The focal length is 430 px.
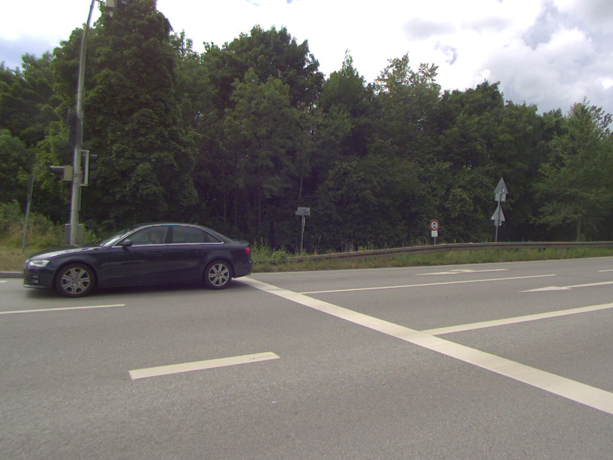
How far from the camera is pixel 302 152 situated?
28.3 metres

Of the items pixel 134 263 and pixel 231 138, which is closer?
pixel 134 263

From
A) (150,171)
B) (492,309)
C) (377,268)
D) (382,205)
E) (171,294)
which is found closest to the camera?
(492,309)

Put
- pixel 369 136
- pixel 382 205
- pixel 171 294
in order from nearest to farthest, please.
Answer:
pixel 171 294
pixel 382 205
pixel 369 136

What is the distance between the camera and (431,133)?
35109 mm

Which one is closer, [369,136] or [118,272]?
[118,272]

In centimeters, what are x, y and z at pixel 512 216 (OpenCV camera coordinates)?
(1644, -106, 3471)

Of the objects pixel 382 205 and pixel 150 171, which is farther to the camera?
pixel 382 205

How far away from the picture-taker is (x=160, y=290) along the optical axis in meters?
8.44

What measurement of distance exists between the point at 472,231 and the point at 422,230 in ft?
15.6

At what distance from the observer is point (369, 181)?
28962 mm

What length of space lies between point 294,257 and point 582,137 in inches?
1042

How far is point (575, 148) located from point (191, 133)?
24.9 m

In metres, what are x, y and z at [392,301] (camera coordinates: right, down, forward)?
(1.61, 1.28, 8.10)

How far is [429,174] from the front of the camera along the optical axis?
33.3 meters

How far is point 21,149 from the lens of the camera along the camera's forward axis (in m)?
25.1

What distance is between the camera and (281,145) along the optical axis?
30.8 meters

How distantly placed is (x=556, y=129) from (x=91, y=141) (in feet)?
110

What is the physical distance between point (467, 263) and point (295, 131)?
1532 centimetres

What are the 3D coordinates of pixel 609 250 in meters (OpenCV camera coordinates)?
(18.26, 1.16, 26.31)

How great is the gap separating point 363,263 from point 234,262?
6.69 meters

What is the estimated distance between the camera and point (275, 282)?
32.8ft

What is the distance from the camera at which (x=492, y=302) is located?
8238mm
